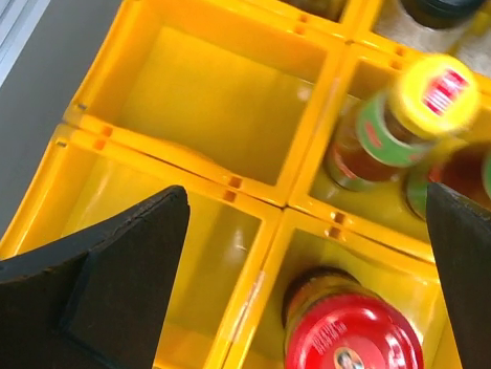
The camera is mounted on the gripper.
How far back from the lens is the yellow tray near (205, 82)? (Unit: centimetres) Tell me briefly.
Along the camera's viewing axis, the yellow tray near (205, 82) is 34.7 cm out.
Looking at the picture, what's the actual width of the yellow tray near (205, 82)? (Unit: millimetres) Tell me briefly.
A grasp on the yellow tray near (205, 82) requires a jaw opening of about 119 mm.
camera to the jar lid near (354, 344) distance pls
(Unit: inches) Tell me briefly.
From where the picture was taken, the jar lid near (354, 344) is about 7.5 in away.
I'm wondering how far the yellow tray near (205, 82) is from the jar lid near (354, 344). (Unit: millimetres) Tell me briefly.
Going straight from the jar lid near (354, 344) to the yellow tray near (205, 82) covers 239 mm.
